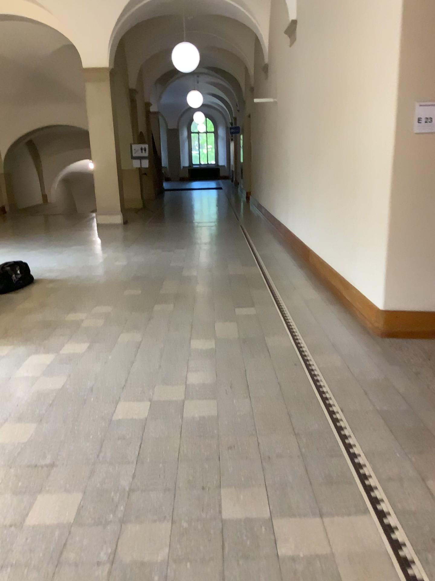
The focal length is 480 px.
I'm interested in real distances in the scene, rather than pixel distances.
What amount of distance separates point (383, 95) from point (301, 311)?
6.31ft

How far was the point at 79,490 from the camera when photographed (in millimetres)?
2117

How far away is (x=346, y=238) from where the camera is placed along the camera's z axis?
4.47 m

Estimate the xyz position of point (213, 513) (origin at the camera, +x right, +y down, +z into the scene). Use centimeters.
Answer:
(-1, 93, 196)

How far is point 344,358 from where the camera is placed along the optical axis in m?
3.43

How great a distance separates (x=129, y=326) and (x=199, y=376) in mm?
1171

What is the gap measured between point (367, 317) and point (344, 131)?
168 cm

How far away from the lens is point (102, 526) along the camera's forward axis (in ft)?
6.25

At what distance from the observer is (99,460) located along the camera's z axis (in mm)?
2324

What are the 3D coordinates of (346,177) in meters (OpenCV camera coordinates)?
(1.18, -0.97, 4.36)

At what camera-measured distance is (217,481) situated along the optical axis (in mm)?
2160

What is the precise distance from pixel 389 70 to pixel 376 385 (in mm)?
2299

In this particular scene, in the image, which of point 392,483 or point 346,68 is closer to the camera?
point 392,483

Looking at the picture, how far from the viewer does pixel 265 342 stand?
375cm

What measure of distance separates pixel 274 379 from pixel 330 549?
1.43 m

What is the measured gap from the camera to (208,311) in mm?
4508

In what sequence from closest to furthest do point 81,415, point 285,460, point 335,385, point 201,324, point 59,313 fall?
point 285,460, point 81,415, point 335,385, point 201,324, point 59,313

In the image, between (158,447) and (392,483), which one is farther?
(158,447)

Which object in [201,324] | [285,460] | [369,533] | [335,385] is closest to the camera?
[369,533]

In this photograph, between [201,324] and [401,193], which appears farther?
[201,324]

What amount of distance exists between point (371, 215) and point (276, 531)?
278 cm

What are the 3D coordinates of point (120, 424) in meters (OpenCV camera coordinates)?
(-0.53, 0.77, 2.64)

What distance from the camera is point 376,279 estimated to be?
3910mm
